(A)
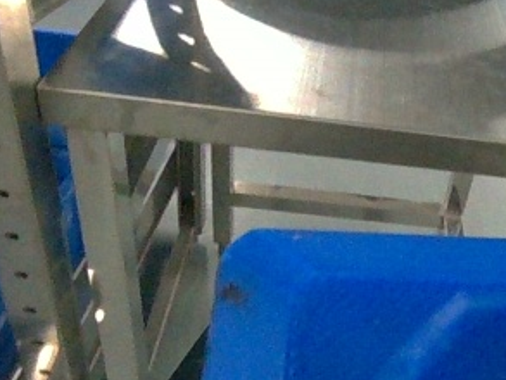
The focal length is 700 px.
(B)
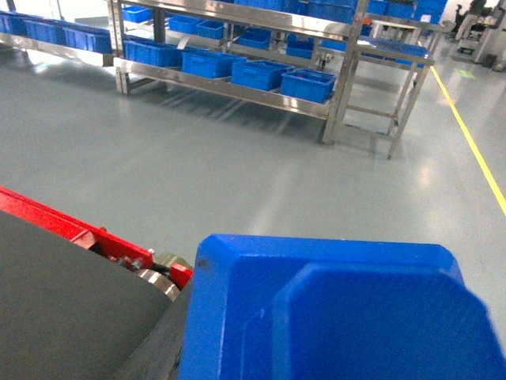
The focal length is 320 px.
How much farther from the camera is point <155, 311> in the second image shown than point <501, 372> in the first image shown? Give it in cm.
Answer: 27.1
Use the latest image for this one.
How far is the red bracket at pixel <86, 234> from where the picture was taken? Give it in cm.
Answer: 44.1
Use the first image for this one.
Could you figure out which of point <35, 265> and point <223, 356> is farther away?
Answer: point <35, 265>
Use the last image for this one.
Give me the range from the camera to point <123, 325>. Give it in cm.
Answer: 35.2
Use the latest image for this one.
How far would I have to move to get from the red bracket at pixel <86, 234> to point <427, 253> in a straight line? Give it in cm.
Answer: 46.1
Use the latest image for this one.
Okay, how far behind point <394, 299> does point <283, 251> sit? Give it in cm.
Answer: 2.0
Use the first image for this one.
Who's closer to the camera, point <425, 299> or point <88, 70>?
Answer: point <425, 299>
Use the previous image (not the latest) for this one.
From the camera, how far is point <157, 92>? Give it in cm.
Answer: 58.8
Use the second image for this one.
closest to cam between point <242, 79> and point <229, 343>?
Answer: point <229, 343>
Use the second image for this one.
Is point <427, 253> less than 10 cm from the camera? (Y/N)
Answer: Y
